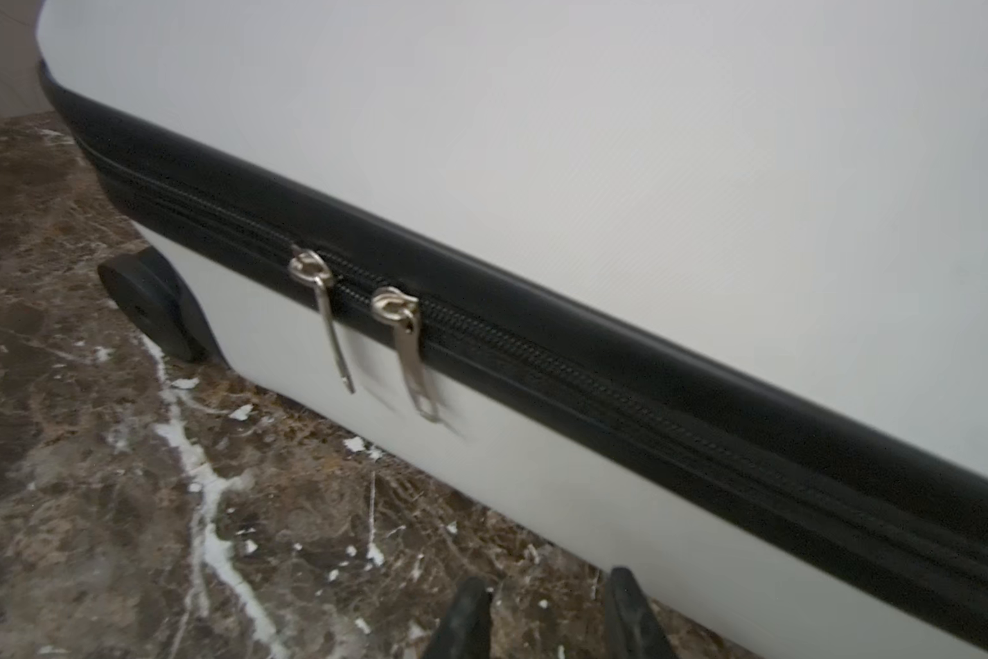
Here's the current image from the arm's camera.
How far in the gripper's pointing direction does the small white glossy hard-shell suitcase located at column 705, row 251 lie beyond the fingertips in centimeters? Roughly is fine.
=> 2 cm
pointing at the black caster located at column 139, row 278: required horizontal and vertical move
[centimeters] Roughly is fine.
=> Left: 19 cm, up: 2 cm
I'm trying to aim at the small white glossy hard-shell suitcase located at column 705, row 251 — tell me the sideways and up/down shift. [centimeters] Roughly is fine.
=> Right: 3 cm, up: 7 cm
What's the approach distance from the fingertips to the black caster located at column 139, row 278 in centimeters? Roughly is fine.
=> 13 cm
